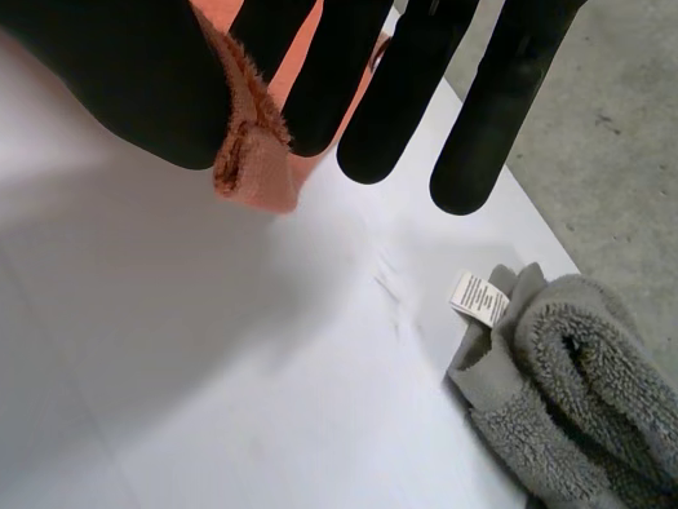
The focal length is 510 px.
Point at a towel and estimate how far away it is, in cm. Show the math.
Location: (566, 392)
Endpoints: (505, 463), (650, 358)
Apparent size = √((650 − 505)² + (463 − 358)²) = 179 px
Actual size ≈ 7.8 cm
Depth = focal length × actual size / apparent size = 510 × 7.8 / 179 = 22.2 cm
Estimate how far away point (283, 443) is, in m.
0.162
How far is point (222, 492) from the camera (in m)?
0.140
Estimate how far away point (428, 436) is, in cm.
21.6
